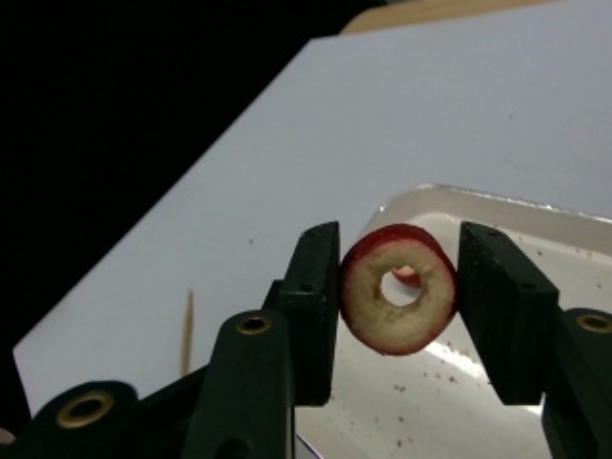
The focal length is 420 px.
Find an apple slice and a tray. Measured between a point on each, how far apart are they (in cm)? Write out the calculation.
Apple slice: pixel (394, 329), depth ≈ 8.2 cm
Tray: pixel (414, 406), depth ≈ 18.5 cm
Difference in the image plane ≈ 6.2 cm
Depth difference = 18.5 − 8.2 = 10.3 cm
Distance = √(difference in the image plane² + depth difference²) = √(6.2² + 10.3²) = 12.0 cm
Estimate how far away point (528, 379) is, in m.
0.074
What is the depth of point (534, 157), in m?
0.245
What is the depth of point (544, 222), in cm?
20.1
